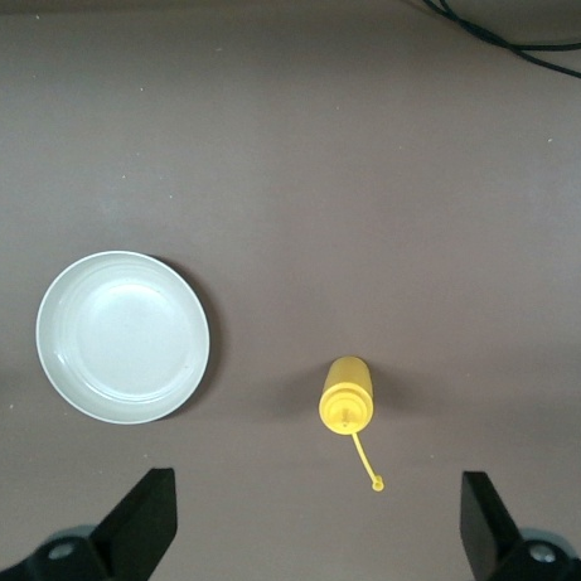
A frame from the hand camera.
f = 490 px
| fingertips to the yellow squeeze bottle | 10.4 inches. |
